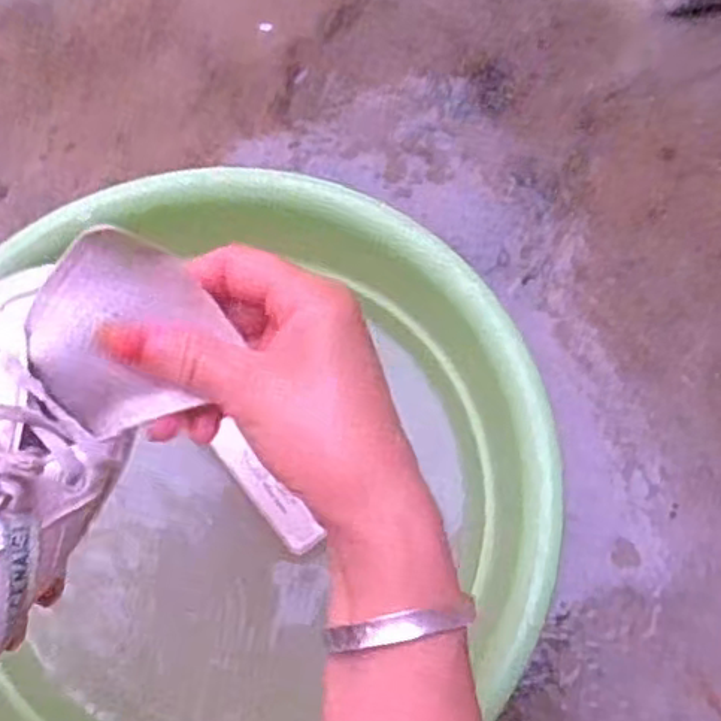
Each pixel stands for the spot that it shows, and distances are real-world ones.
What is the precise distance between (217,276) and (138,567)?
30.2 centimetres

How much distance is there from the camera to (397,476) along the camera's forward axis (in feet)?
0.883

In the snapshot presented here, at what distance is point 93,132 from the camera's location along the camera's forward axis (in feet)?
2.281

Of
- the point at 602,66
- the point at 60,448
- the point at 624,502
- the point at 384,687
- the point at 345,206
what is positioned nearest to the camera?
the point at 384,687

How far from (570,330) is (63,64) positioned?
0.463 m

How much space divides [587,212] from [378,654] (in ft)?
1.477

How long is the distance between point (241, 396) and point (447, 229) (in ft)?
1.277

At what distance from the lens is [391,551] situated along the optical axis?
0.268 metres

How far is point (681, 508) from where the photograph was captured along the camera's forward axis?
0.557 metres

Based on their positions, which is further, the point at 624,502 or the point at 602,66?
the point at 602,66

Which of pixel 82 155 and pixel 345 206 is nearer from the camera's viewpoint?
pixel 345 206

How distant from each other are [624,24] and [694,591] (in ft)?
1.452

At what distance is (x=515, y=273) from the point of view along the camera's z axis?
2.049 ft

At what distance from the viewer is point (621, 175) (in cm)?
64.0

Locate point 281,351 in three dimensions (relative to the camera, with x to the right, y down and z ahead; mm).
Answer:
(-26, -3, 286)

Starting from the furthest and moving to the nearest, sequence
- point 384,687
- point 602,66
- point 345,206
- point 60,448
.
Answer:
point 602,66 > point 345,206 > point 60,448 > point 384,687

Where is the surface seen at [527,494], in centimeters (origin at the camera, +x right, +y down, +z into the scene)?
(8.9, 7.2, 44.2)

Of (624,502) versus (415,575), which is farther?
(624,502)

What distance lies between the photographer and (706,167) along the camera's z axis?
63.6 centimetres

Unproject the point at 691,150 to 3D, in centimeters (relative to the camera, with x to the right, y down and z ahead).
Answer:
(25.2, -15.9, 64.2)

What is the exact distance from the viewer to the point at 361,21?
70.9 cm

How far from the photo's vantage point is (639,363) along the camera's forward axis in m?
0.595

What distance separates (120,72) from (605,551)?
53.0 centimetres
